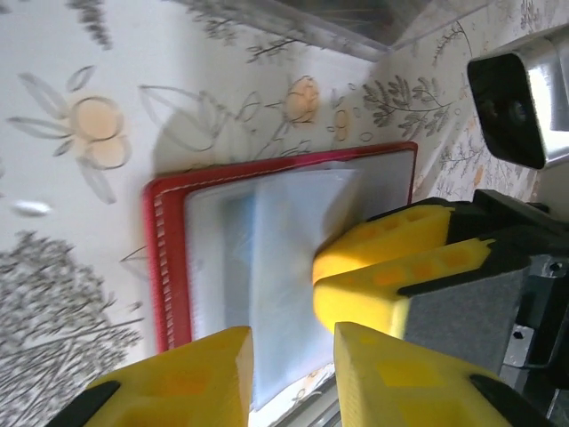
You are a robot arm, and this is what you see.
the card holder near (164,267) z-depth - 10.1 centimetres.
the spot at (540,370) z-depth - 11.7 centimetres.
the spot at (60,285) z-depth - 8.5 centimetres.
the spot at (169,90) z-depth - 9.3 centimetres.
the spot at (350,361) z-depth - 7.0 centimetres.
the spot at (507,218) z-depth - 13.8 centimetres.
